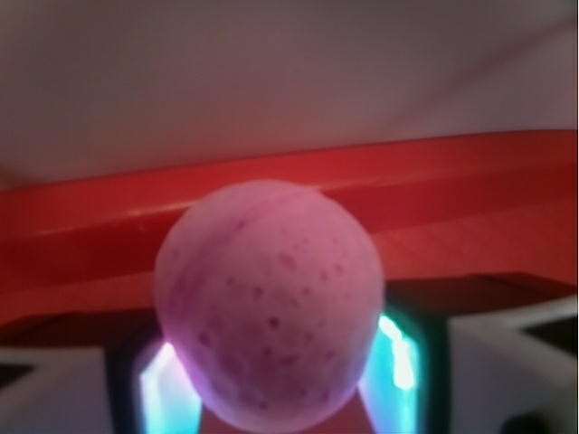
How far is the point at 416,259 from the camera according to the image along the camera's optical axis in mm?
81

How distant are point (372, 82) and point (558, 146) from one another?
73mm

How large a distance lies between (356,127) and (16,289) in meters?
0.090

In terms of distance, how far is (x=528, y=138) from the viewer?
0.279 feet

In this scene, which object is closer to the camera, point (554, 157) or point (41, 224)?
point (41, 224)

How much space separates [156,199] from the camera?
0.216 ft

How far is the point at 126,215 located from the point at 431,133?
0.262ft

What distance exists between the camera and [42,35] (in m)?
0.044

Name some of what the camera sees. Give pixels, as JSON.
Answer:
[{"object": "ball", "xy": [270, 299]}]

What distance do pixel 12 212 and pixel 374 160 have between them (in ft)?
0.279

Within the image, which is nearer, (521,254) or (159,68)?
(159,68)

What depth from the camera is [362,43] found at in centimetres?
5.7

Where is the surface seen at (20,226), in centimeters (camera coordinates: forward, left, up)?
(6.0, 5.5, -0.1)

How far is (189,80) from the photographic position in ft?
0.184

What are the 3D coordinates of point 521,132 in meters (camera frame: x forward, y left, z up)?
(0.085, -0.076, 0.027)

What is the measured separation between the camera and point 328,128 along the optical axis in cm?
7.2

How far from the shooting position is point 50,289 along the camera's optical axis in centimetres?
6.7
